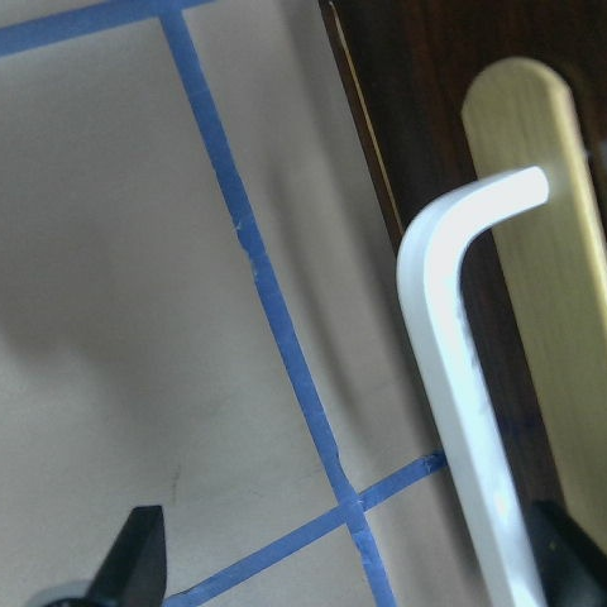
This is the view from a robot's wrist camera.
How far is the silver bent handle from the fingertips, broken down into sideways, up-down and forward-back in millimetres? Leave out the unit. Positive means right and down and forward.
[23, -76, -6]
